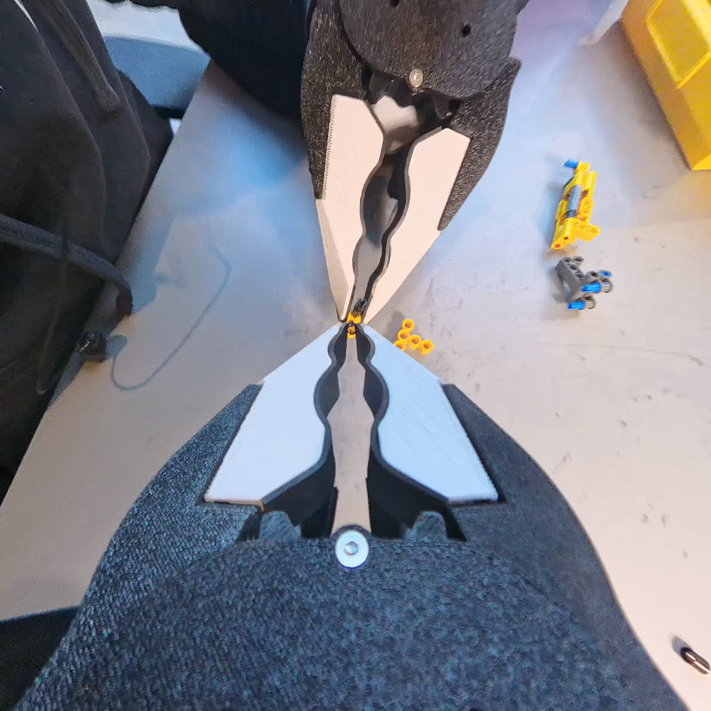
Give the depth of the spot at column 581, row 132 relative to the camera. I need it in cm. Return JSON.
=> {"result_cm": 25}
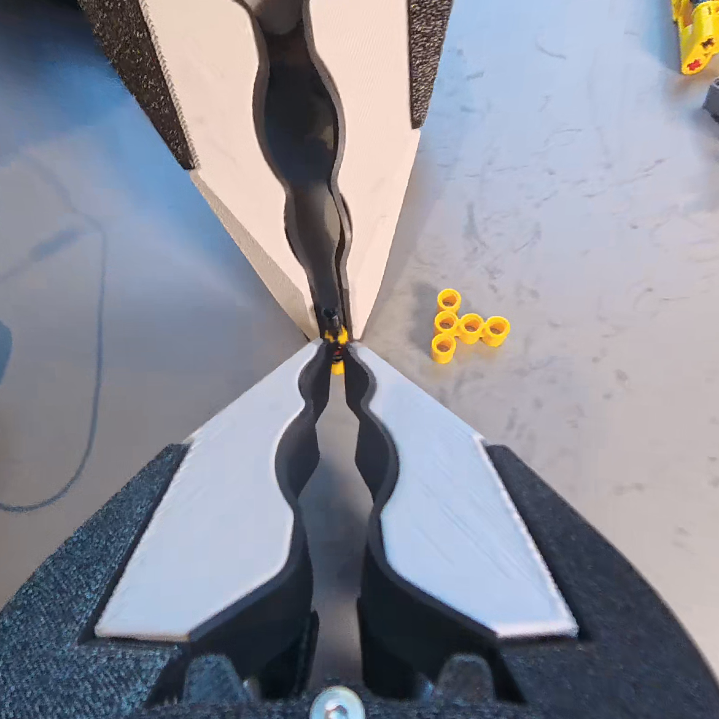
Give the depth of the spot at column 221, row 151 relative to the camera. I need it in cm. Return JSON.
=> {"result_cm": 14}
